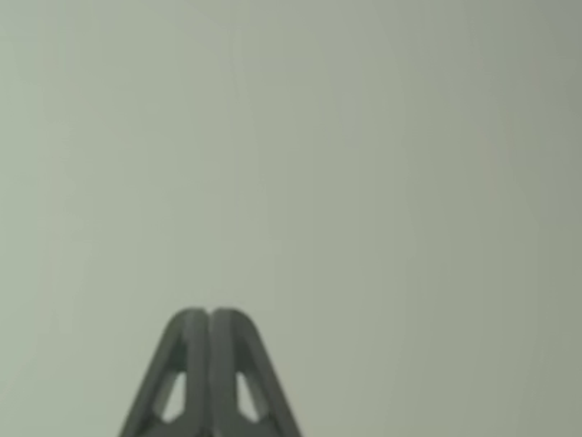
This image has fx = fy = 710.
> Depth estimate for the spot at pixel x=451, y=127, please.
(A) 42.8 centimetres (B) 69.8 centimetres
(B) 69.8 centimetres
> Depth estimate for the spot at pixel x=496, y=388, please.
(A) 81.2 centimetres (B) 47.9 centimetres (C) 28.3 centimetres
(A) 81.2 centimetres
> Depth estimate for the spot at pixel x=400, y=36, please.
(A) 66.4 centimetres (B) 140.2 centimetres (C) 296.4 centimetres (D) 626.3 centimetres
(A) 66.4 centimetres
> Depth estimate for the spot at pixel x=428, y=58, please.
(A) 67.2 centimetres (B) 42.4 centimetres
(A) 67.2 centimetres
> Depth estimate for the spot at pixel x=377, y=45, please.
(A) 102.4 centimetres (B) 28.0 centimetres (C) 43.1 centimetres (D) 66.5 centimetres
(D) 66.5 centimetres
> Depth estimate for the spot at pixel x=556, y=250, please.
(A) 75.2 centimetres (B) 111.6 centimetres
(A) 75.2 centimetres
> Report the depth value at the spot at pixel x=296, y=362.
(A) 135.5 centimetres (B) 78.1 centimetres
(B) 78.1 centimetres
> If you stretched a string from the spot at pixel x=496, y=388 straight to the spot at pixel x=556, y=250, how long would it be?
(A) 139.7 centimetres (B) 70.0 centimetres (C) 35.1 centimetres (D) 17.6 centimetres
(D) 17.6 centimetres
